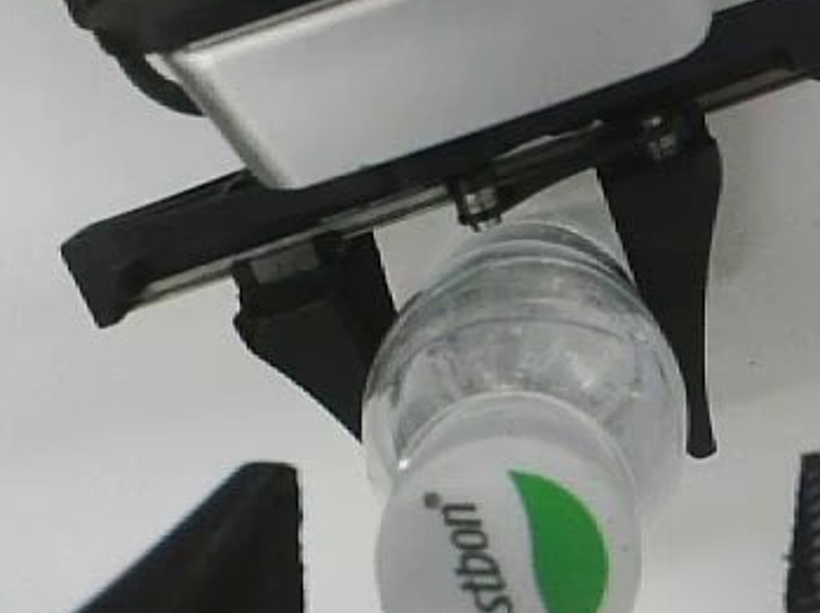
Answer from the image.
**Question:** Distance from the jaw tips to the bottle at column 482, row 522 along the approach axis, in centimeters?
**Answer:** About 1.4 cm, forward only.

